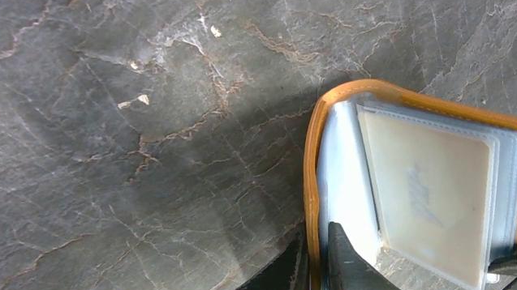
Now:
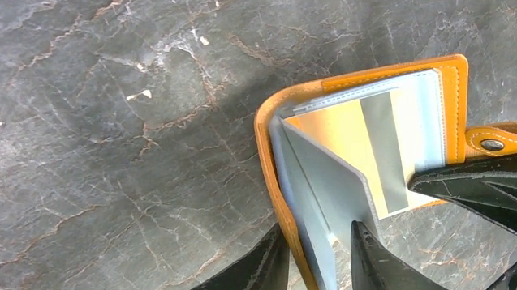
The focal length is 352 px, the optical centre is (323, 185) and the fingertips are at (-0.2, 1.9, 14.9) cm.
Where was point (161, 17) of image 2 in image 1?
[160, 1]
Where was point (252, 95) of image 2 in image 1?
[271, 98]
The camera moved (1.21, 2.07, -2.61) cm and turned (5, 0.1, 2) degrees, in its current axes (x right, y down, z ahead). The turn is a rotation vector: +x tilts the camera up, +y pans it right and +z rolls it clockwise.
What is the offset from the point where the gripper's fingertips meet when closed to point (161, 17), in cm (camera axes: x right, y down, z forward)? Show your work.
In image 1: (160, 1)
Lens distortion: small
Without the rotation = (160, 1) rotated by (-5, -0.1, -2) degrees = (160, 44)
Parallax in y = 44 − 17 = 27 px
Pixels from centre = 44 − 185 = -141 px
Depth = (focal length × move down − pixels from centre × move ahead) ÷ parallax = (352 × 2.07 − (-141) × (-2.61)) ÷ 27 = (728.64 − 368.01) ÷ 27 = 360.63 ÷ 27 = 13.4 cm
Right of the camera ≈ -6.3 cm
Down from the camera ≈ -6.5 cm
From the fingertips = (right, down, depth) − fingertips = (-6.3, -6.5, 13.4) − (-0.2, 1.9, 14.9) = (-6.1, -8.4, -1.5) cm
Between the fingers? no
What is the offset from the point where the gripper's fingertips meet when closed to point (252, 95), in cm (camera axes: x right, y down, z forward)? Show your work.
In image 1: (271, 98)
Lens distortion: small
Without the rotation = (271, 98) rotated by (-5, -0.1, -2) degrees = (269, 132)
Parallax in y = 132 − 95 = 37 px
Pixels from centre = 132 − 185 = -53 px
Depth = (focal length × move down − pixels from centre × move ahead) ÷ parallax = (352 × 2.07 − (-53) × (-2.61)) ÷ 37 = (728.64 − 138.33) ÷ 37 = 590.31 ÷ 37 = 16.0 cm
Right of the camera = (x − centre x) × depth ÷ focal length = (252 − 323) × 16.0 ÷ 352 = -3.2 cm
Down from the camera = (y − centre y) × depth ÷ focal length = (95 − 185) × 16.0 ÷ 352 = -4.1 cm
From the fingertips = (right, down, depth) − fingertips = (-3.2, -4.1, 16.0) − (-0.2, 1.9, 14.9) = (-3.0, -6.0, 1.1) cm
Between the fingers? no
